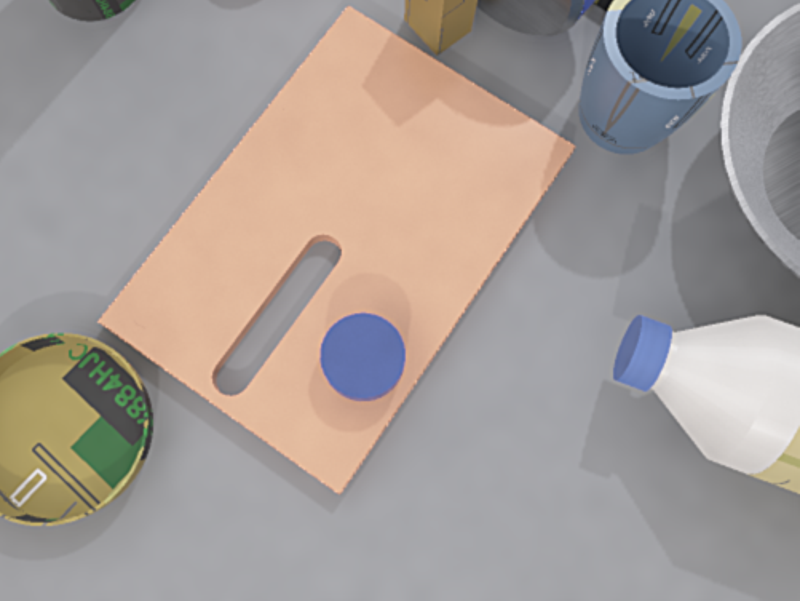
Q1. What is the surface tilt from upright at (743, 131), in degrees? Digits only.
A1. 44

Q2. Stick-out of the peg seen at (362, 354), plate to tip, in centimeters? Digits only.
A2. 1.5

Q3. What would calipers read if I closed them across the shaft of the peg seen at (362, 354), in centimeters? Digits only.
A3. 3.7

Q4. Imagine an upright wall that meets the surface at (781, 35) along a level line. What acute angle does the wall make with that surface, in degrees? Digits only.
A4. 31

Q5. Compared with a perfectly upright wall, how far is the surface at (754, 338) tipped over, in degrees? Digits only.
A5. 44

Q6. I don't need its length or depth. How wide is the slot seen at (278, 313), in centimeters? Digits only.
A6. 1.8

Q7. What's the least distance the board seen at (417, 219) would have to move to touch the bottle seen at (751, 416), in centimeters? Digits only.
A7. 6.6

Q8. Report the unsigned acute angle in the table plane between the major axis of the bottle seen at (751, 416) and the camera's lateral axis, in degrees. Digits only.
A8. 21

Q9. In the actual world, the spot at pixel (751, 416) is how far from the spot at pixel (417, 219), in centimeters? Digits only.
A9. 16.6

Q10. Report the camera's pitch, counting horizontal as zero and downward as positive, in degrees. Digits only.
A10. 77

